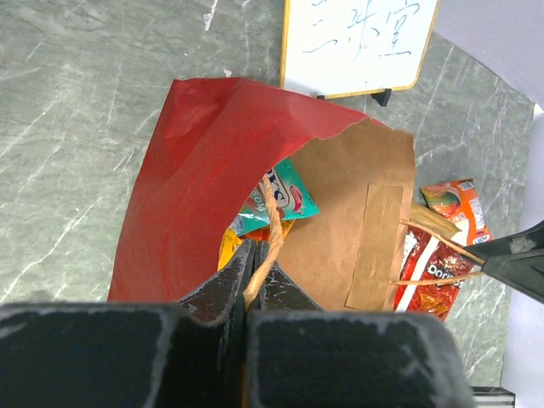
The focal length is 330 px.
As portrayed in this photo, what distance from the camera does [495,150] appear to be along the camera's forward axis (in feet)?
2.510

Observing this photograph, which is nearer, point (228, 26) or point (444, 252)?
point (228, 26)

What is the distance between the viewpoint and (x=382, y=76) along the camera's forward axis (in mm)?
563

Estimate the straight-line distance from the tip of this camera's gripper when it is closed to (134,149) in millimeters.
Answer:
345

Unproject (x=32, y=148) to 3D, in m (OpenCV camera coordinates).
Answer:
(-0.277, -0.067, 0.381)

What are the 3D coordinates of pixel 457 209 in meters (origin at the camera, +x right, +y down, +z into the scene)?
(0.362, 0.006, 0.640)

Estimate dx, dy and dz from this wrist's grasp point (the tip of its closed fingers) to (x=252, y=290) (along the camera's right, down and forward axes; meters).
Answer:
(-0.006, 0.004, -0.058)

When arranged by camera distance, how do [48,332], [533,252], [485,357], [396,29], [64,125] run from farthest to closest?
[485,357], [396,29], [64,125], [533,252], [48,332]

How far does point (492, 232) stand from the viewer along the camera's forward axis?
0.757 meters

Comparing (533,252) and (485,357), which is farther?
(485,357)

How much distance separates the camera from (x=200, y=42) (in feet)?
1.541

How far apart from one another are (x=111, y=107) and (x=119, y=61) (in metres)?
0.061

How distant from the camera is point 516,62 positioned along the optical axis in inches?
28.57

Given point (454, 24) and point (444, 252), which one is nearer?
point (444, 252)

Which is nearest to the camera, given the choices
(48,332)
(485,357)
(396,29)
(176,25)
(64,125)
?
(48,332)

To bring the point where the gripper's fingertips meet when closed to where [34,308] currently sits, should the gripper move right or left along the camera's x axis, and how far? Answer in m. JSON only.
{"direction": "left", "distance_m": 0.026}

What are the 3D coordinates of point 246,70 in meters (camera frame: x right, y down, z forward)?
(-0.038, -0.204, 0.499)

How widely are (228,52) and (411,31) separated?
309 mm

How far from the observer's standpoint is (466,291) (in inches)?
27.97

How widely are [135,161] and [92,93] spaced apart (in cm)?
9.7

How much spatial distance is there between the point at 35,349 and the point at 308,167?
0.402 meters

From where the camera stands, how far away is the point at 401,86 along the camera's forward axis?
23.66 inches

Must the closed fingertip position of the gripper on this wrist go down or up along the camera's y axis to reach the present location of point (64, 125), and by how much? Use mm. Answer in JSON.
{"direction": "up", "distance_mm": 116}

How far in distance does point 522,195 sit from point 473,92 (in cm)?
29.2

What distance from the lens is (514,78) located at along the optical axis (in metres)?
0.776

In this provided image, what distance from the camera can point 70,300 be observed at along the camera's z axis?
1.294ft
